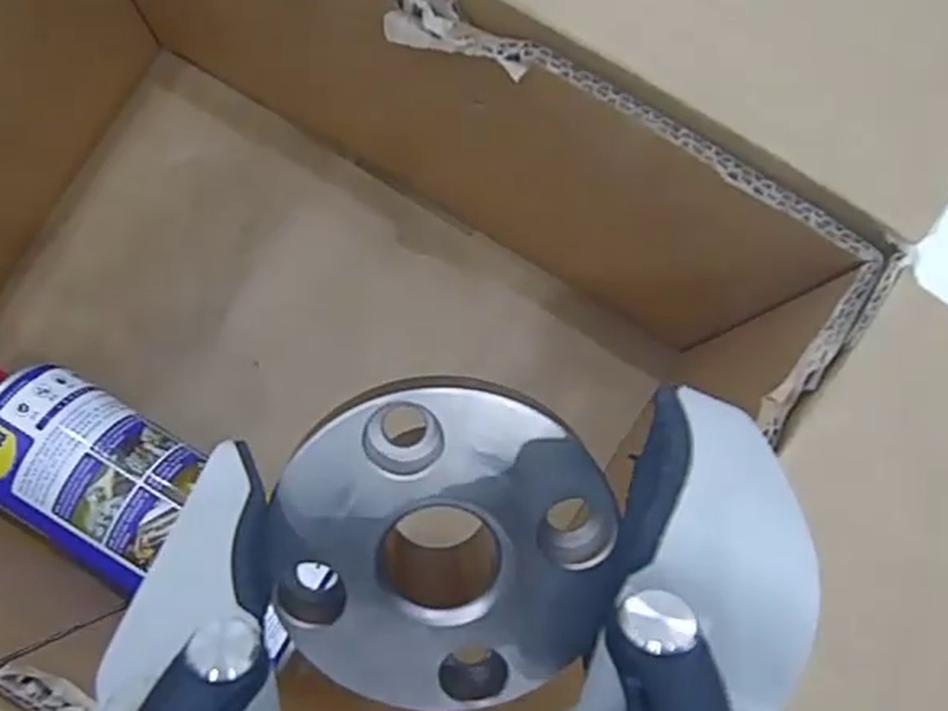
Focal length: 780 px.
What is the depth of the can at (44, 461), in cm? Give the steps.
Physical size ≈ 6.1 cm
Edge pixels: (9, 515), (94, 385)
Size in the image = √((94 - 9)² + (515 - 385)²) = 155 px
Depth = focal length · physical size / size in the image = 780 · 6.1 / 155 = 30.7 cm
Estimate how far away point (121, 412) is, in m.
0.318
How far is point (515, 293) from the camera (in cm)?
36.0
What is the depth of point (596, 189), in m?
0.261
